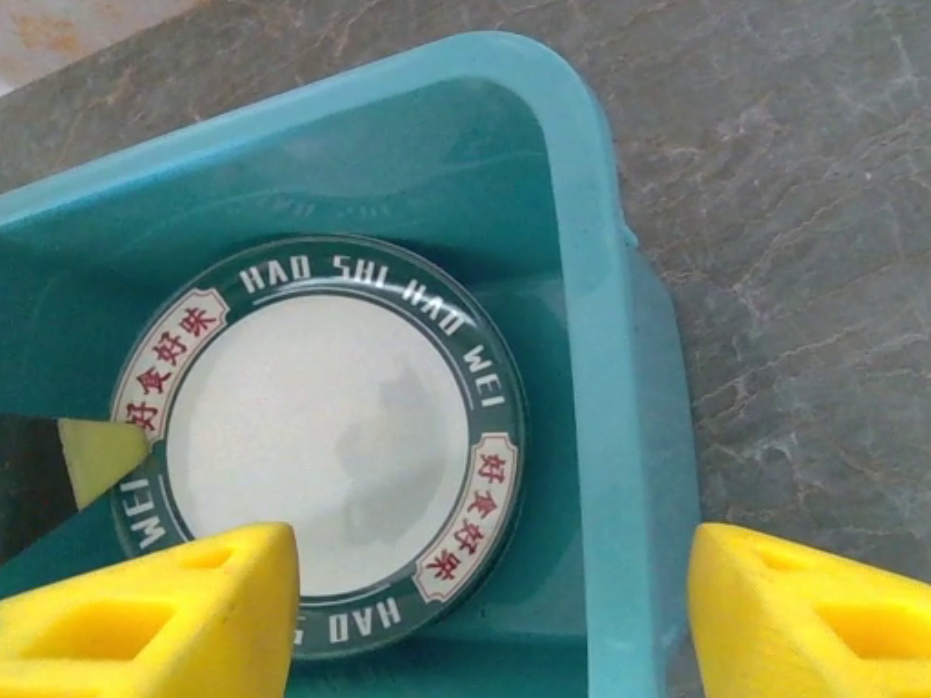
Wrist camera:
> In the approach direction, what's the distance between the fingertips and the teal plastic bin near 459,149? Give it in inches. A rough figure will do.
Around 7 inches to go.
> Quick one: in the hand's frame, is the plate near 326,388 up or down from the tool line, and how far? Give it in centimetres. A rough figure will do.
Shift 10 centimetres down.
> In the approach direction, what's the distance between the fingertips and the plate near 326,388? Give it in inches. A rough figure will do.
Around 7 inches to go.
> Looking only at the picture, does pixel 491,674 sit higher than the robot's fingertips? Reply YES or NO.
NO.
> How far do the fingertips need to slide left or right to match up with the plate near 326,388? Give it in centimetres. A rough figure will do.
That's 7 centimetres left.
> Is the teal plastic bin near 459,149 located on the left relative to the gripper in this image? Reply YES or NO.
YES
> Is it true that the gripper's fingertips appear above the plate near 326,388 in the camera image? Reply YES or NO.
NO.
